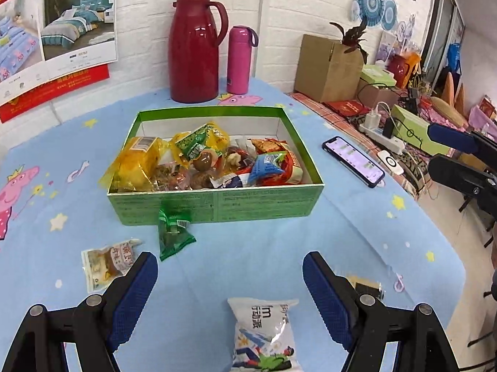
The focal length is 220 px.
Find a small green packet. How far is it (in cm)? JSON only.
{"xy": [173, 235], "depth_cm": 25.9}
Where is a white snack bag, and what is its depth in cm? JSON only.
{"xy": [264, 351], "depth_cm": 18.1}
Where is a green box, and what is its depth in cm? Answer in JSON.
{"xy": [414, 126], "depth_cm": 60.8}
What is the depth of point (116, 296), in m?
0.071
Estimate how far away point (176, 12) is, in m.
0.394
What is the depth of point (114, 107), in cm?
54.2
